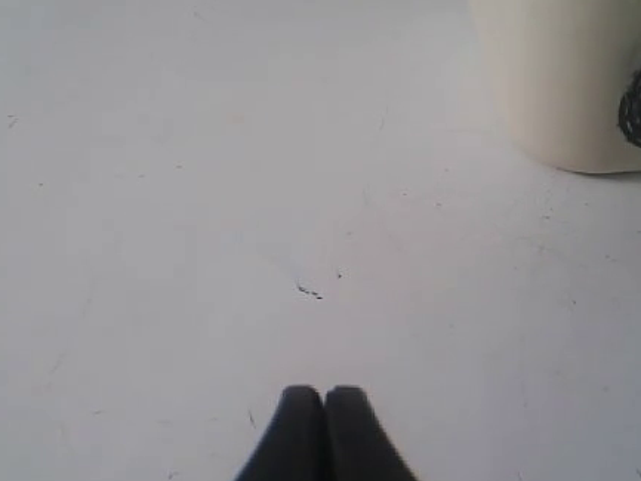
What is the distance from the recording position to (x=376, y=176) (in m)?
0.395

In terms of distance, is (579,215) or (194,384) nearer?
(194,384)

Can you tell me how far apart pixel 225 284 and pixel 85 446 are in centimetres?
9.7

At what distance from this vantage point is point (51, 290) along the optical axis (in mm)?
350

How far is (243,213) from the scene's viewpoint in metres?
0.382

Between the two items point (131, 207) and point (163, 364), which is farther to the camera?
point (131, 207)

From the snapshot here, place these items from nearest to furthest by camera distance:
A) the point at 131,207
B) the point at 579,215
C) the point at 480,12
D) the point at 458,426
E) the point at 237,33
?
the point at 458,426 < the point at 579,215 < the point at 131,207 < the point at 480,12 < the point at 237,33

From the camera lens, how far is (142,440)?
283 millimetres

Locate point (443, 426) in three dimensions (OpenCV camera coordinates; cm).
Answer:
(4.6, 7.1, 27.6)

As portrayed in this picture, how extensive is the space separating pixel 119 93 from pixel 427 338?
28.7 cm

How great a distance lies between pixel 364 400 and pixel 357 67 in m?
0.265

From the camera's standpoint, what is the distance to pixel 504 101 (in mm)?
401

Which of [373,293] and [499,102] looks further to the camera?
[499,102]

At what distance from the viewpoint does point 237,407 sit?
0.291 m

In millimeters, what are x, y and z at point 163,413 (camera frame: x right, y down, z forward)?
(-63, 69, 291)

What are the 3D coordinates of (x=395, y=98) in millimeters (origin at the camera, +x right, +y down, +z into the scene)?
(47, -88, 452)

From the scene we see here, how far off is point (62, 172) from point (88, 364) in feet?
0.504

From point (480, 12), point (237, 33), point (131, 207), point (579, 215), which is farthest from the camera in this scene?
point (237, 33)

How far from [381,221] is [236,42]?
22.5 centimetres

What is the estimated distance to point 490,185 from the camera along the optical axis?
0.382m

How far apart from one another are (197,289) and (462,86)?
219mm

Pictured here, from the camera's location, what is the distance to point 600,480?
0.256 m

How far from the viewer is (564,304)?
31.8 cm
